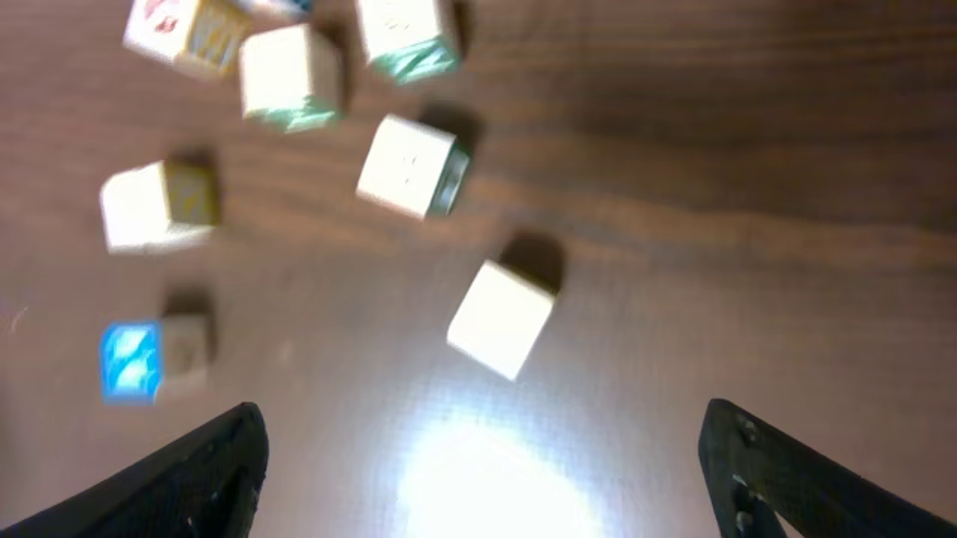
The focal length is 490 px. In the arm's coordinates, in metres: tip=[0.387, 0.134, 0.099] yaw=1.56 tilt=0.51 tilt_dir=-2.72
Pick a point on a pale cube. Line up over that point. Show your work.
Pale cube: at (501, 317)
Going straight down, the gripper lands at: (525, 370)
Offset right in the picture ≈ -0.008 m
Offset up in the picture ≈ 0.019 m
Picture right, in the arm's axes = (cos(yaw), sin(yaw)) = (cos(1.56), sin(1.56)) = (0.011, 1.000)
Picture up, in the arm's axes = (-sin(yaw), cos(yaw)) = (-1.000, 0.011)
Move = offset right × picture right + offset up × picture up = -0.008 × (0.011, 1.000) + 0.019 × (-1.000, 0.011) = (-0.019, -0.008) m
New position = tip + move = (0.387, 0.134) + (-0.019, -0.008) = (0.368, 0.126) m
Length of the move = √((-0.019)² + (-0.008)²) = 0.021 m
Lined up already (within 0.02 m)? 0.021 ≥ 0.02, so no
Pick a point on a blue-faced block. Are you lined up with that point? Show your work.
Blue-faced block: at (133, 360)
Going straight down, the gripper lands at: (525, 370)
Offset right in the picture ≈ -0.174 m
Offset up in the picture ≈ -0.006 m, after correcting for the viewing angle (in raw pixels, the point is above the landing spot)
Picture right, in the arm's axes = (cos(yaw), sin(yaw)) = (cos(1.56), sin(1.56)) = (0.011, 1.000)
Picture up, in the arm's axes = (-sin(yaw), cos(yaw)) = (-1.000, 0.011)
Move = offset right × picture right + offset up × picture up = -0.174 × (0.011, 1.000) + (-0.006) × (-1.000, 0.011) = (0.004, -0.174) m
New position = tip + move = (0.387, 0.134) + (0.004, -0.174) = (0.391, -0.040) m
Length of the move = √(0.004² + (-0.174)²) = 0.174 m
Lined up (within 0.02 m)? 0.174 ≥ 0.02, so no
